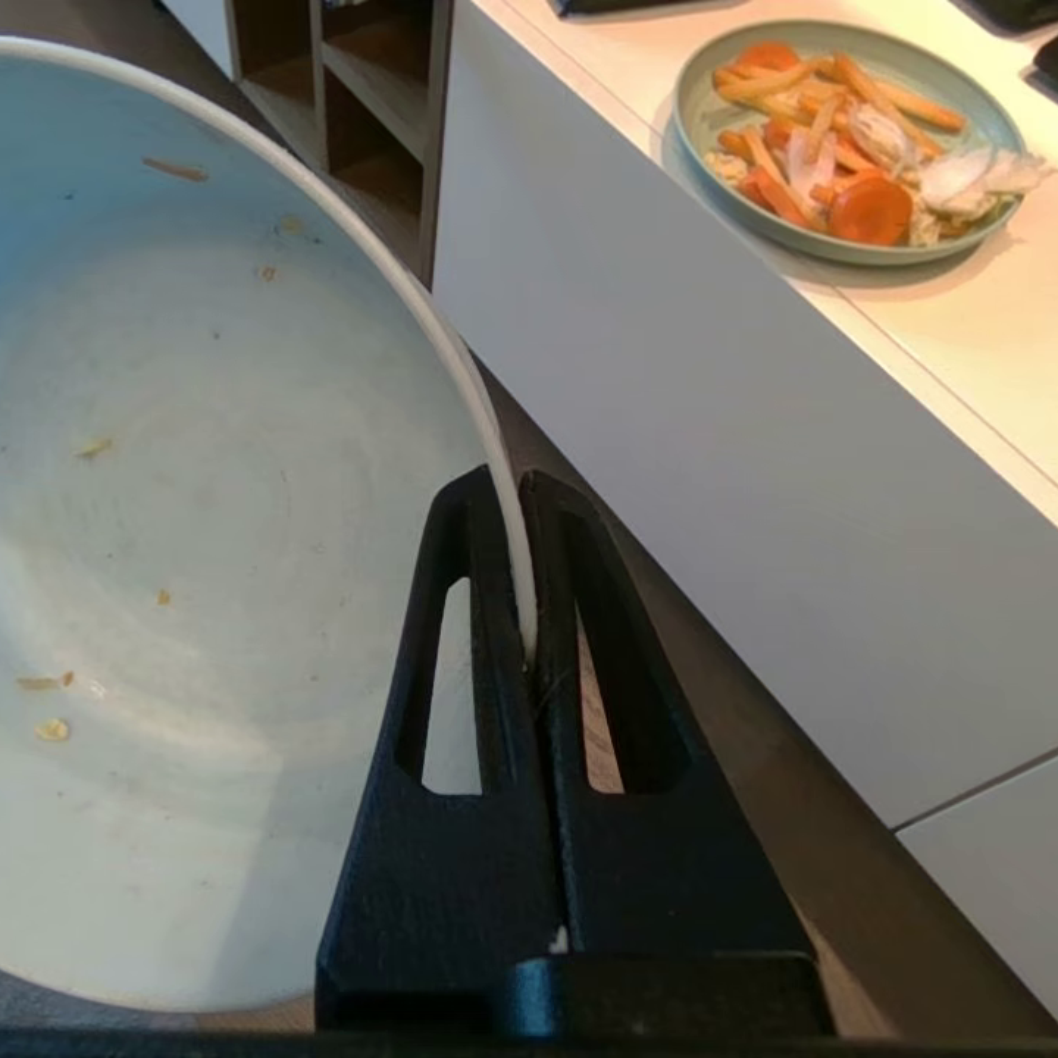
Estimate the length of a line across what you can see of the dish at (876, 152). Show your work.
True span ≈ 19.1 cm
Opposite edges: (678, 94), (1024, 196)
Span in the image = √((1024 - 678)² + (196 - 94)²) = 361 px
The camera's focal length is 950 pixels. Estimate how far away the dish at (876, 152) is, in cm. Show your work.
Depth = focal length · true span / span in the image = 950 · 19.1 / 361 = 50.3 cm
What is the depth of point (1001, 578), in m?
0.467
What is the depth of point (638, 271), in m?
0.593
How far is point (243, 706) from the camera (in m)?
0.178
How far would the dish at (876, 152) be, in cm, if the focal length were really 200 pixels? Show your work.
Depth = focal length · true span / span in the image = 200 · 19.1 / 361 = 10.6 cm
